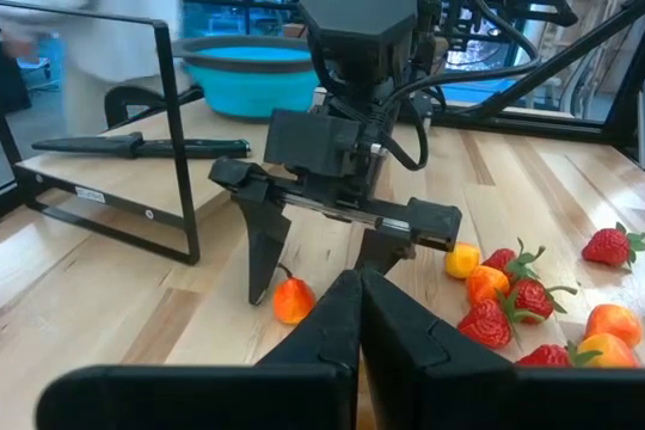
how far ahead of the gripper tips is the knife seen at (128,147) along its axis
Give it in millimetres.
The knife seen at (128,147): 275 millimetres.
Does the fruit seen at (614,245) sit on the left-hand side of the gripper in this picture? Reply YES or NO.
NO
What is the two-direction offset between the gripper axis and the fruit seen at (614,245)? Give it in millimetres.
It's 244 millimetres to the right and 83 millimetres down.
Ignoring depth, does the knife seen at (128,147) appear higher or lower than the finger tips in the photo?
The knife seen at (128,147) is higher in the photo.
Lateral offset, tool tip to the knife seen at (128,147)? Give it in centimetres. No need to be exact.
20 centimetres to the left, roughly.
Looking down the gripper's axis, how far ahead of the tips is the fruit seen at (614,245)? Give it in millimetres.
Still 218 millimetres.
